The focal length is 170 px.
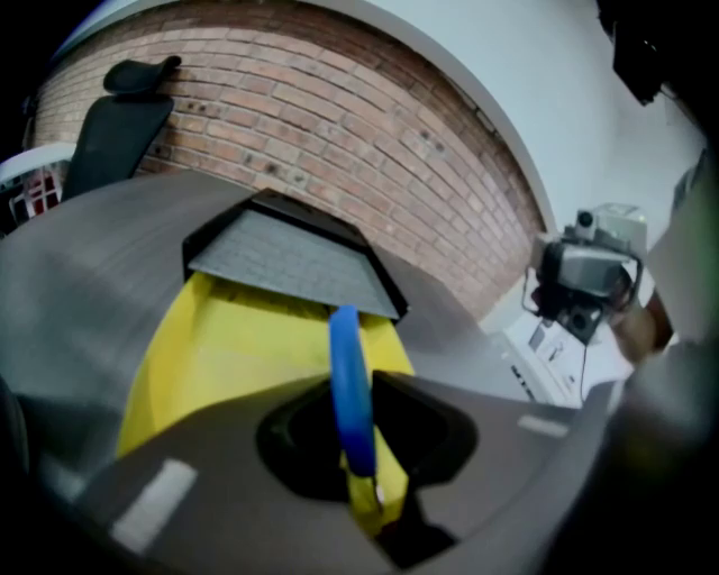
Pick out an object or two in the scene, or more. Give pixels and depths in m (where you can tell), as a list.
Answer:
- yellow container (224, 359): 0.105 m
- scissors (352, 386)

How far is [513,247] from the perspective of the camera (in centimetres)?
75.2

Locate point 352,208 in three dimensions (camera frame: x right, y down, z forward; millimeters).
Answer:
(-30, -274, 542)

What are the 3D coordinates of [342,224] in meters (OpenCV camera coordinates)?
(-0.035, -0.119, 0.299)

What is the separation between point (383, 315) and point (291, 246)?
12.3 centimetres

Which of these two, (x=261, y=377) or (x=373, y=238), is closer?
(x=261, y=377)

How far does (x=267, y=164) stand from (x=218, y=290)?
0.49 metres

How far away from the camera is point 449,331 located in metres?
0.38

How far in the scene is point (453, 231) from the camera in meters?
0.65

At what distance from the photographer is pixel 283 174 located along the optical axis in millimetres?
441

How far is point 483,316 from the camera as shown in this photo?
3.504ft

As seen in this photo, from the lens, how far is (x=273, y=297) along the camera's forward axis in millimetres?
178

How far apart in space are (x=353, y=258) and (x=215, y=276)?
0.555 ft

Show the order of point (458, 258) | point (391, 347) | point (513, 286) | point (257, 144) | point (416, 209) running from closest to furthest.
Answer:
point (391, 347), point (257, 144), point (416, 209), point (458, 258), point (513, 286)

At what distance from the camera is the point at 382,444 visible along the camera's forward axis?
114mm

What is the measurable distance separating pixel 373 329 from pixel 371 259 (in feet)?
0.36

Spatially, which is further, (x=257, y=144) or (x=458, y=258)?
(x=458, y=258)

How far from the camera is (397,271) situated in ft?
1.69
